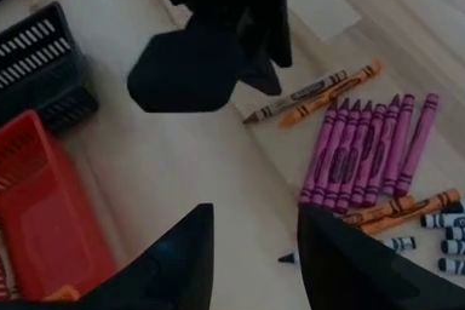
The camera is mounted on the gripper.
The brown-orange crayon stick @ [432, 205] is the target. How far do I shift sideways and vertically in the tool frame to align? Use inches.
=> 5.2in right / 2.8in down
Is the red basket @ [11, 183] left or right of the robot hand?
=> Left
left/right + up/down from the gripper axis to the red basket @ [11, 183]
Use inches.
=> 7.8in left / 3.9in down
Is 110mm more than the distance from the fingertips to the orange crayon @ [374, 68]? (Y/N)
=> N
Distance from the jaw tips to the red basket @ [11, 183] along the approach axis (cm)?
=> 22.6cm
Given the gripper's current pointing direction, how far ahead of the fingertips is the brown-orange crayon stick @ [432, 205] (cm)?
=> 13.7cm
